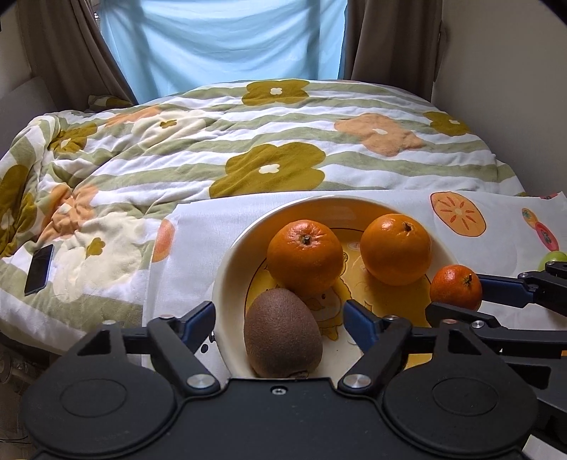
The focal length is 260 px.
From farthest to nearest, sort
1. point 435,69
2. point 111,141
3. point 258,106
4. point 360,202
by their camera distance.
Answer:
point 435,69 > point 258,106 > point 111,141 > point 360,202

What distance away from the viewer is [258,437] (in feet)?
0.146

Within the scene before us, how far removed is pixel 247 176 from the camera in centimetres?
60.6

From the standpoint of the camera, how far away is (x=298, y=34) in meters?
1.076

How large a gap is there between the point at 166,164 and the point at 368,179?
54.2cm

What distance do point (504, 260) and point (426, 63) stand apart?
4.575 feet

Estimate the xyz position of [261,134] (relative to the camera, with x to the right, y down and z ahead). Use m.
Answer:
(-0.053, -0.331, 0.739)

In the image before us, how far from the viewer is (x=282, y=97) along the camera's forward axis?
910 mm

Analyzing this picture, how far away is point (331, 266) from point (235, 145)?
2.081ft

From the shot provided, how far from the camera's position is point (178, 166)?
2.155 feet

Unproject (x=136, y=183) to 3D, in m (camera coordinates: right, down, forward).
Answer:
(-0.387, -0.169, 0.630)

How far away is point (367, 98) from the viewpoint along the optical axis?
2.975 ft

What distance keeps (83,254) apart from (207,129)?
0.546 meters

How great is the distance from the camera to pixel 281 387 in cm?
6.3

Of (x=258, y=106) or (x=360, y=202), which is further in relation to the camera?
(x=258, y=106)

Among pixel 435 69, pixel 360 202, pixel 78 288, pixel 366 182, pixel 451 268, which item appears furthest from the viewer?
pixel 435 69

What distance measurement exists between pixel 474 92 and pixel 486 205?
1.061 m

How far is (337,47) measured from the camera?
1.151m

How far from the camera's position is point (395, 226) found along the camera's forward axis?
0.619 feet

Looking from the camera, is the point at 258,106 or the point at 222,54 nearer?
the point at 258,106

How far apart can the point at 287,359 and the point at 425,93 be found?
1600 millimetres

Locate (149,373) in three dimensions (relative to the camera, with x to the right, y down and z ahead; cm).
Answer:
(-3.6, 3.5, 6.0)

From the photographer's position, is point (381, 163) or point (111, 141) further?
point (111, 141)
